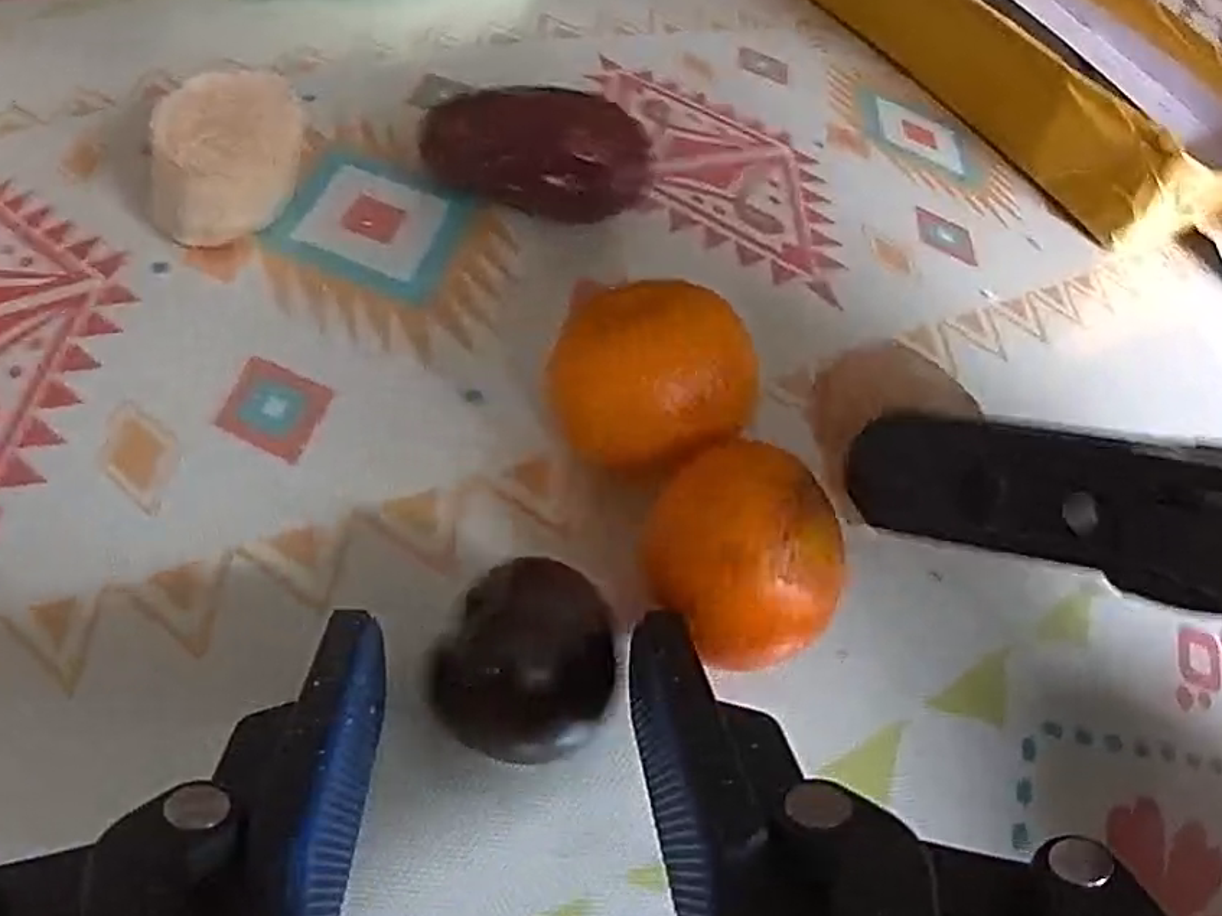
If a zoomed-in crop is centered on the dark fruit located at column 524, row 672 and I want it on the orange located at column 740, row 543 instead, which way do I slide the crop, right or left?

right

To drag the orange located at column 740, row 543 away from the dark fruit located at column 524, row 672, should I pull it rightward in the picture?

yes

